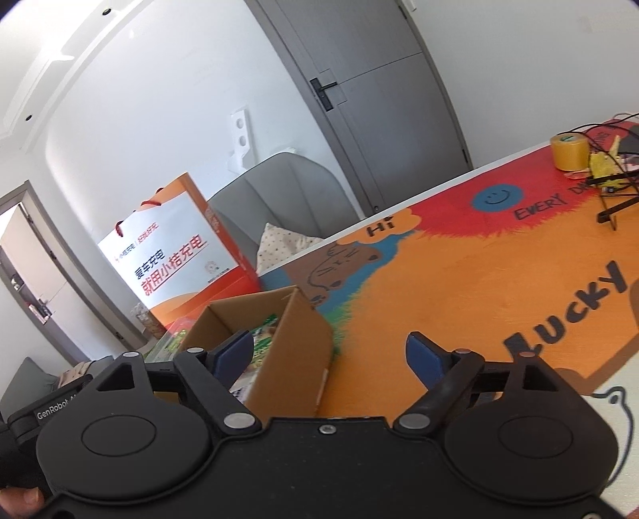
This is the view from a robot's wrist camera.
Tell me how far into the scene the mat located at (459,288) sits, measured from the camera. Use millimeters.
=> 328 millimeters
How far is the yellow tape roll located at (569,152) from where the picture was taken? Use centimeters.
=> 35 centimeters
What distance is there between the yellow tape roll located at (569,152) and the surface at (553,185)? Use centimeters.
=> 7 centimeters
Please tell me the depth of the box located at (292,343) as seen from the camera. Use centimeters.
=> 27 centimeters
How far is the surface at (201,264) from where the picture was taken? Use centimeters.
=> 48 centimeters
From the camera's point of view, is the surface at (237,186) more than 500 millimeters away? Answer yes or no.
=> yes
